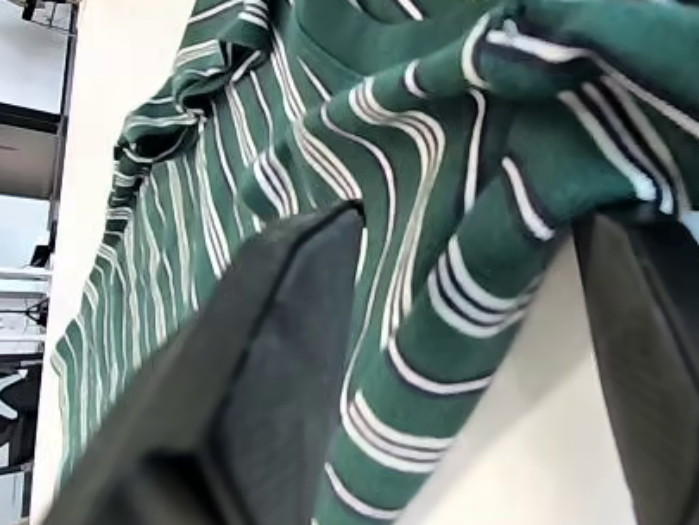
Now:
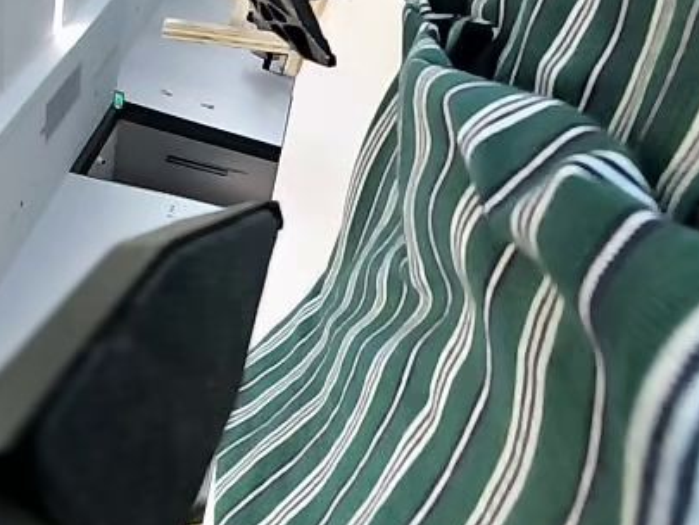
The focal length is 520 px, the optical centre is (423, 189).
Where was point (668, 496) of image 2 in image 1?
moved
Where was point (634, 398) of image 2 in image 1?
moved
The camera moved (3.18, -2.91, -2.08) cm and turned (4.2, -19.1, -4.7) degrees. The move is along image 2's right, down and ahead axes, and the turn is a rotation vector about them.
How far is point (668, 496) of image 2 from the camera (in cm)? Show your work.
Same point in image 1: it moved, so can't triangulate
Estimated depth ≈ 7.2 cm
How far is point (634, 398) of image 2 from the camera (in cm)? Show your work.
Same point in image 1: it moved, so can't triangulate
Estimated depth ≈ 6.8 cm
